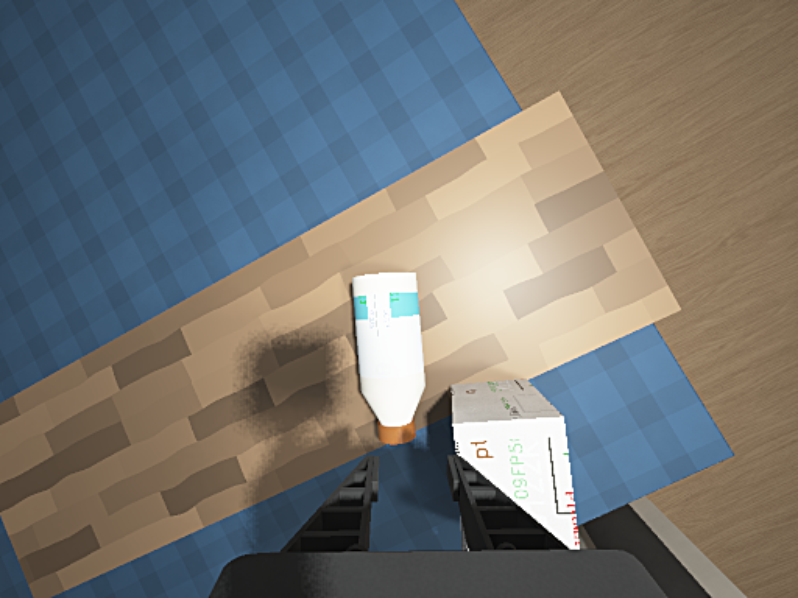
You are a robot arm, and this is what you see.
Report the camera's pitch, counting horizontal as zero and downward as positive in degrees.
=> about 82°
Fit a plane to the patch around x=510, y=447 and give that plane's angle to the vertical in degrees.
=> about 90°
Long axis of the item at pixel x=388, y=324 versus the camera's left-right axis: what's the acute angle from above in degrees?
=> about 85°
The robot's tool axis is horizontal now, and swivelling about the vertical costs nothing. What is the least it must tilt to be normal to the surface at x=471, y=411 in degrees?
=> about 0°
